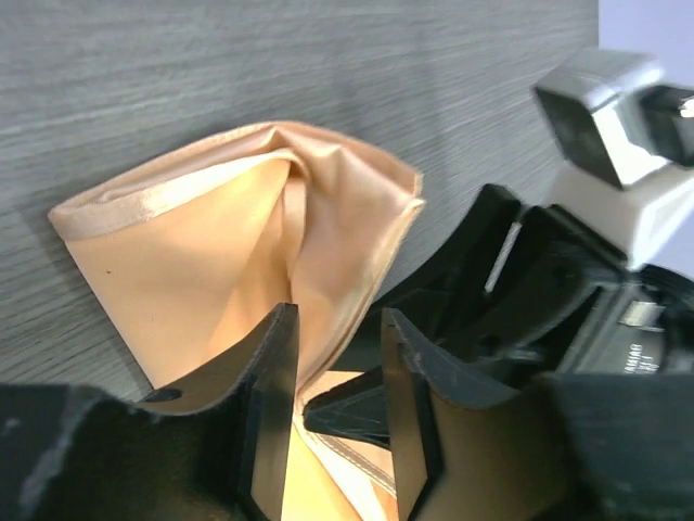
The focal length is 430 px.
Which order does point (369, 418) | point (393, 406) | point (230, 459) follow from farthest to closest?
point (369, 418) > point (393, 406) > point (230, 459)

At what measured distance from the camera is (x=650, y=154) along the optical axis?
0.14 metres

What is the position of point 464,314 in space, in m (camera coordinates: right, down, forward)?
(0.054, 0.024, 0.197)

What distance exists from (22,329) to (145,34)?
10.8 cm

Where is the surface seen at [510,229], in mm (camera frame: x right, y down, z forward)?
(69, -14, 182)

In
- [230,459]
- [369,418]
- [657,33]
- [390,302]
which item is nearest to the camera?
[230,459]

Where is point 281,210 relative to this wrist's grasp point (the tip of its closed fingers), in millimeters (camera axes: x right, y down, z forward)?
(-23, -39, 21)

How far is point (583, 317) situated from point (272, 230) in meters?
0.12

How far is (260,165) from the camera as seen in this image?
160 millimetres

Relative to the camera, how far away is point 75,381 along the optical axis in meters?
0.14

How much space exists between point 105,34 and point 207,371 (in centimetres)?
12.3

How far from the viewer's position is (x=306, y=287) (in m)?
0.17

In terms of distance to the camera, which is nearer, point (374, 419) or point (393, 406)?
point (393, 406)

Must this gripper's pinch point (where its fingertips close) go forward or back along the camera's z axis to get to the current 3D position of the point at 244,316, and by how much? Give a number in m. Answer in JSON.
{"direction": "forward", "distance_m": 0.029}

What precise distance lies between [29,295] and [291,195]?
0.303 feet

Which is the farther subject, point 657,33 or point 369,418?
point 657,33

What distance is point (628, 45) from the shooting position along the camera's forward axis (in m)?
0.50

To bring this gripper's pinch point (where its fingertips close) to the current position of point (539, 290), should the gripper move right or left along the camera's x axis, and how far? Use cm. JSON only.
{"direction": "right", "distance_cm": 6.7}

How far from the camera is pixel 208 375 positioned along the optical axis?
8.6 cm

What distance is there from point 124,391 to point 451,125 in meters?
0.25

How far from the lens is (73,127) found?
136mm

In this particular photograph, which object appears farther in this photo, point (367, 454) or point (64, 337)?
point (367, 454)

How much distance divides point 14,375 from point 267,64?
150 millimetres

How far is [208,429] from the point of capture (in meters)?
0.05

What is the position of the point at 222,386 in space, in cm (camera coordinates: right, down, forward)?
(-2.3, 2.3, 7.8)

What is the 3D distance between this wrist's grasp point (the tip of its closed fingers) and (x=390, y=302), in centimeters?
5.0

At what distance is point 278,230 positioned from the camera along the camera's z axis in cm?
17.4
